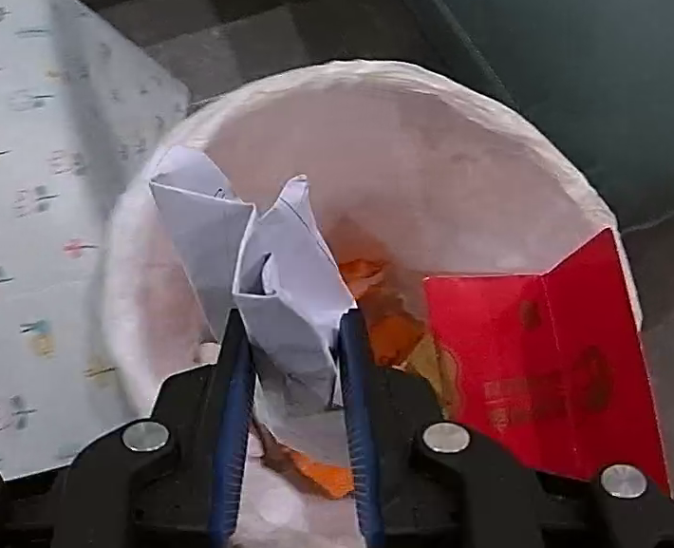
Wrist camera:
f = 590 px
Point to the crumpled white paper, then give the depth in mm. column 285, row 279, 119 mm
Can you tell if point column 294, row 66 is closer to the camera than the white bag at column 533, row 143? No.
